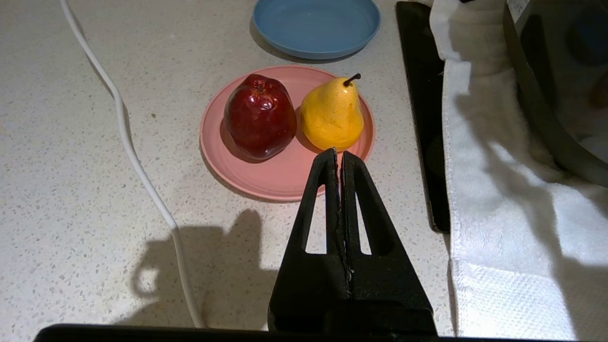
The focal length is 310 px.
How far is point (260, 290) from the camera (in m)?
0.281
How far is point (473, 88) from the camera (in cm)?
42.2
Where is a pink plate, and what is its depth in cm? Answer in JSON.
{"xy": [273, 178], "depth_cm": 33.8}
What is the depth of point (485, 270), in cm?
29.3
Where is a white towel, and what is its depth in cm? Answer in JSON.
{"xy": [528, 252], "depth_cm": 30.1}
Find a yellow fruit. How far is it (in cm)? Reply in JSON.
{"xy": [330, 109], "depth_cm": 30.8}
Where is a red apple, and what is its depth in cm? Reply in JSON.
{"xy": [260, 122], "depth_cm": 29.2}
